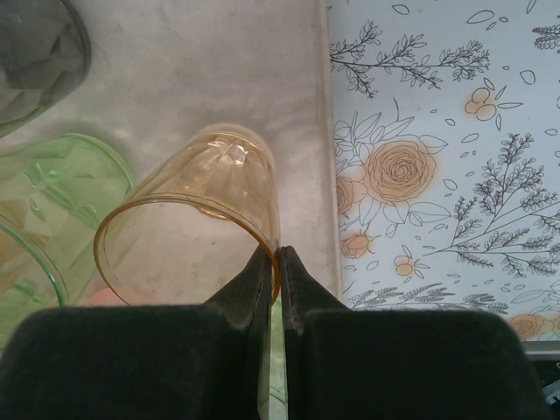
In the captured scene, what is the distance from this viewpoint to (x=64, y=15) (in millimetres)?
154

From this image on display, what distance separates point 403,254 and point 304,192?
0.08 metres

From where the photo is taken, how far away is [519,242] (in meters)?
0.21

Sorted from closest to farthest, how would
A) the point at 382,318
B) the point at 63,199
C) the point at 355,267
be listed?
1. the point at 382,318
2. the point at 63,199
3. the point at 355,267

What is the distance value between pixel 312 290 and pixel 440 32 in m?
0.14

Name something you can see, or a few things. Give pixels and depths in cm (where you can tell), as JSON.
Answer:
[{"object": "pale pink tray", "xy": [218, 71], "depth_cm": 17.3}, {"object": "translucent orange tumbler", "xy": [188, 211]}]

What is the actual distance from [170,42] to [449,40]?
13.4 centimetres

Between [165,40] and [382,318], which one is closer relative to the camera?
[382,318]

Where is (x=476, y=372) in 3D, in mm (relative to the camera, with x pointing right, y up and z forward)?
(18, -15, 31)

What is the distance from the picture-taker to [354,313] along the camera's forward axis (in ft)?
0.11

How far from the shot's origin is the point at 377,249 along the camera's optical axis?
22.3 centimetres

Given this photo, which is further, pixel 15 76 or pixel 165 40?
pixel 165 40

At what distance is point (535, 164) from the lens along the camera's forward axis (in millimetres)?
186

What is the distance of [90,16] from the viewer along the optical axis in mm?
165

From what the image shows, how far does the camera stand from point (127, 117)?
0.19 meters

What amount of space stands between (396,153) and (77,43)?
0.554 feet

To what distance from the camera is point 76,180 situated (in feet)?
0.55

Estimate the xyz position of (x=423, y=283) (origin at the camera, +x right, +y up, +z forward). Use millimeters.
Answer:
(96, -51, 234)
